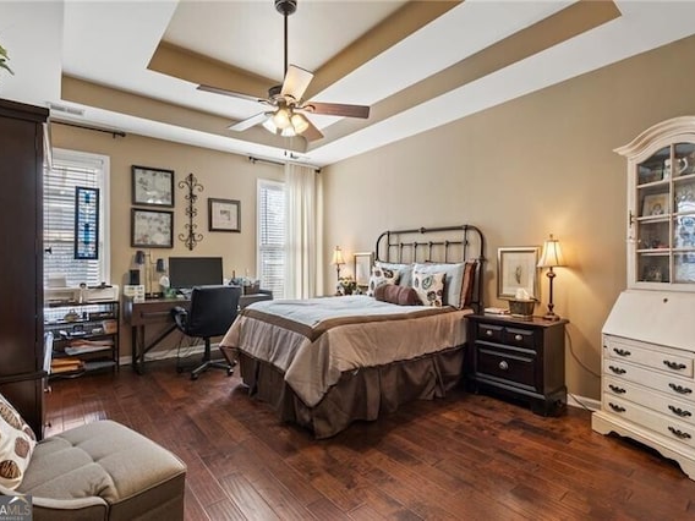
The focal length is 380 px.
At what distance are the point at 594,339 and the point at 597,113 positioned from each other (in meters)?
1.82

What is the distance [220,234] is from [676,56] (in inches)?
192

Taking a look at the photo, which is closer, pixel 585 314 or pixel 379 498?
pixel 379 498

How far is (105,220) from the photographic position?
14.3 feet

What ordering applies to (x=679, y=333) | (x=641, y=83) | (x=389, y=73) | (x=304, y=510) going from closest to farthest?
1. (x=304, y=510)
2. (x=679, y=333)
3. (x=641, y=83)
4. (x=389, y=73)

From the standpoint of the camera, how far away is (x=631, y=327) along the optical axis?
251cm

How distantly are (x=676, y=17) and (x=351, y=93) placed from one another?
2.54 meters

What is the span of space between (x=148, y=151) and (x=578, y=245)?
474cm

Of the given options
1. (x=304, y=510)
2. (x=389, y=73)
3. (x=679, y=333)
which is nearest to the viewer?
(x=304, y=510)

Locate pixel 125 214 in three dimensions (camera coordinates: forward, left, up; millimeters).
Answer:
(4477, 2612, 539)

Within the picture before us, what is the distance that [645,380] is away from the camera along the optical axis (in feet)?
7.88

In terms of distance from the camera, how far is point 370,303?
3822mm

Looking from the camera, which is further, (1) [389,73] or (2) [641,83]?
(1) [389,73]

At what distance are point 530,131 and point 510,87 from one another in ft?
1.43

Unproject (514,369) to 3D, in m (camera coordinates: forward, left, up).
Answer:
(3.15, -1.38, -0.91)

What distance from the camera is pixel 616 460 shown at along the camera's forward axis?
2297 mm

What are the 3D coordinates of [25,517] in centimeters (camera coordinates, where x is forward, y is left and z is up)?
(107, 91, -73)

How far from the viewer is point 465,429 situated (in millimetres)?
2734

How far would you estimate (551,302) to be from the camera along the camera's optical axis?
128 inches

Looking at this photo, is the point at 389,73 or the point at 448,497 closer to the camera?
the point at 448,497

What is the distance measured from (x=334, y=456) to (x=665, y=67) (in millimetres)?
3497

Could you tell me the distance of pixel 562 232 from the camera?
3.28 m

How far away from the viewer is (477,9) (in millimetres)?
2629
